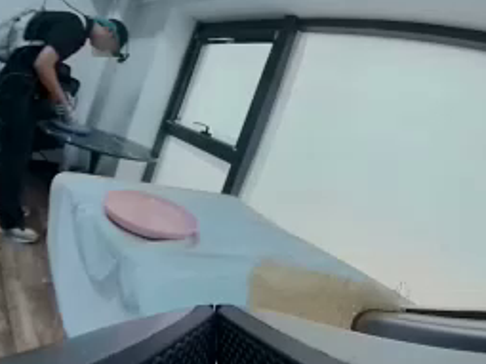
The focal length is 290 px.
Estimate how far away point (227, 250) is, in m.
0.697
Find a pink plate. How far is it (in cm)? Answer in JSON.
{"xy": [170, 222], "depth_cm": 71.8}
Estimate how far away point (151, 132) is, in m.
2.288
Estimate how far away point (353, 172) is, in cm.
122.6
